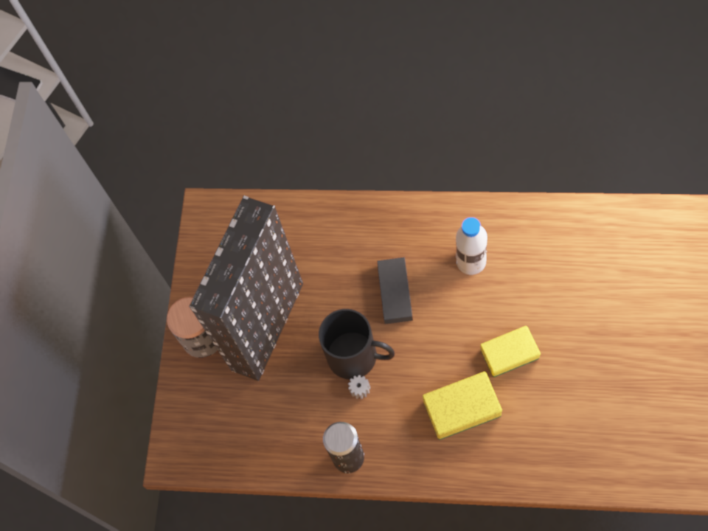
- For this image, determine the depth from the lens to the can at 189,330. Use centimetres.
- 177 centimetres
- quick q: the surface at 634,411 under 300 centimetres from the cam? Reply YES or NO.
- YES
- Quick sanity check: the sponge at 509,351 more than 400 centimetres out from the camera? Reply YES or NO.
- NO
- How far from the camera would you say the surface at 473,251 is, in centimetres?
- 179 centimetres
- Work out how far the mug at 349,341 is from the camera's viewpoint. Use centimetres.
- 185 centimetres
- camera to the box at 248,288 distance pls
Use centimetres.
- 164 centimetres
